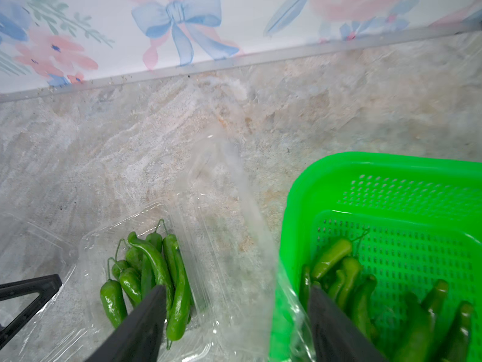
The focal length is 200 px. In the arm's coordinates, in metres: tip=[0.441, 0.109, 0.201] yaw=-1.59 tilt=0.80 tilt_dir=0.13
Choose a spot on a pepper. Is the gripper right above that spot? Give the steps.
Pepper: at (452, 351)
Going straight down, the gripper lands at: (264, 268)
Error right in the image ≈ 0.187 m
Error up in the image ≈ -0.065 m
Image right, in the arm's axes = (cos(yaw), sin(yaw)) = (cos(-1.59), sin(-1.59)) = (-0.019, -1.000)
Image up, in the arm's axes = (-sin(yaw), cos(yaw)) = (1.000, -0.019)
Move = error right · image right + error up · image up = 0.187 · (-0.019, -1.000) + (-0.065) · (1.000, -0.019) = (-0.069, -0.186) m
New position = tip + move = (0.441, 0.109) + (-0.069, -0.186) = (0.372, -0.077) m
Length of the move = √((-0.069)² + (-0.186)²) = 0.198 m
Lined up (within 0.02 m)? 0.198 ≥ 0.02, so no
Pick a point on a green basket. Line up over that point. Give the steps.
Green basket: at (452, 216)
Going straight down, the gripper lands at: (264, 268)
Error right in the image ≈ 0.219 m
Error up in the image ≈ 0.058 m
Image right, in the arm's axes = (cos(yaw), sin(yaw)) = (cos(-1.59), sin(-1.59)) = (-0.019, -1.000)
Image up, in the arm's axes = (-sin(yaw), cos(yaw)) = (1.000, -0.019)
Move = error right · image right + error up · image up = 0.219 · (-0.019, -1.000) + 0.058 · (1.000, -0.019) = (0.054, -0.220) m
New position = tip + move = (0.441, 0.109) + (0.054, -0.220) = (0.495, -0.111) m
Length of the move = √(0.054² + (-0.220)²) = 0.227 m
Already lined up (within 0.02 m)? 0.227 ≥ 0.02, so no
